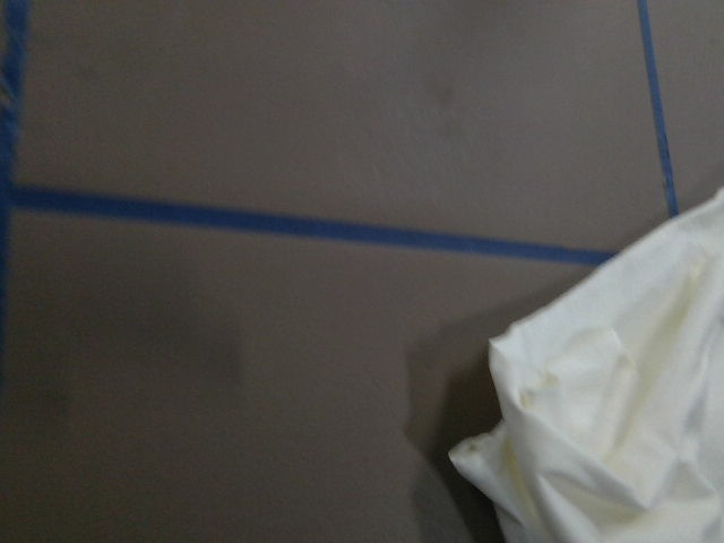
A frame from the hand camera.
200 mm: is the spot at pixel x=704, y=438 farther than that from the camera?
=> yes
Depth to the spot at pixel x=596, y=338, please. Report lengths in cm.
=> 30.7 cm
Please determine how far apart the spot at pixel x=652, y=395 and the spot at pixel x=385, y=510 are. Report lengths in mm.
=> 175 mm
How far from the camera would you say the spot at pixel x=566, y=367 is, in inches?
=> 11.5 in
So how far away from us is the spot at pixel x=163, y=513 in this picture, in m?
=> 0.231 m
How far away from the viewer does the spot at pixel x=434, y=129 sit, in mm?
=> 317 mm
